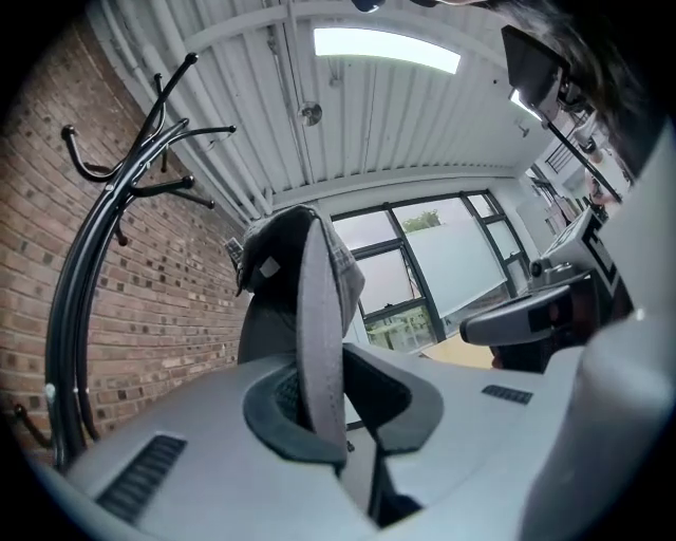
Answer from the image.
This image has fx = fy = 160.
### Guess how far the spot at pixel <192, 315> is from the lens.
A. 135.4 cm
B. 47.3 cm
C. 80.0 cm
C

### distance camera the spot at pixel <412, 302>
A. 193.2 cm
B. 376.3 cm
A

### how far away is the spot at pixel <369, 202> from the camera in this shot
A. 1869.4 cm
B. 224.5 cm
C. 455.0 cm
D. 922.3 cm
B

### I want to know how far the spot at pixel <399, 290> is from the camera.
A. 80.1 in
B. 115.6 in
A

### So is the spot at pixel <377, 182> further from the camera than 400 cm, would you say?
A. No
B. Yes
A

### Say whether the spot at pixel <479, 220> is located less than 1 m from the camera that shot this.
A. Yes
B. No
B

